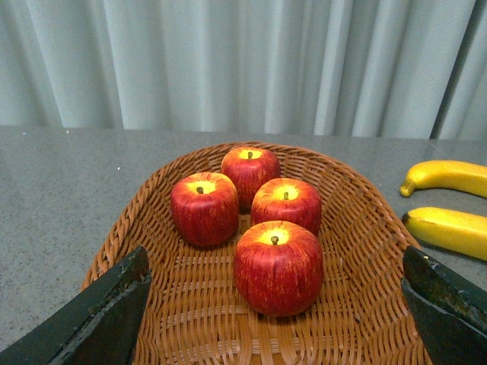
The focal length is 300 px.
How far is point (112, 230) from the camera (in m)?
0.248
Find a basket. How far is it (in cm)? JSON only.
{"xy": [365, 229], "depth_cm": 28.4}
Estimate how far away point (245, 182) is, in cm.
32.7
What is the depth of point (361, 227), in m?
0.291
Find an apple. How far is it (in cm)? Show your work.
Location: (279, 265)
Edge pixels: (278, 220), (278, 316)
Apparent size = 316 - 220 = 96 px
Actual size: about 7.2 cm
Distance from the camera = focal length * actual size / apparent size = 300 * 7.2 / 96 = 22.5 cm
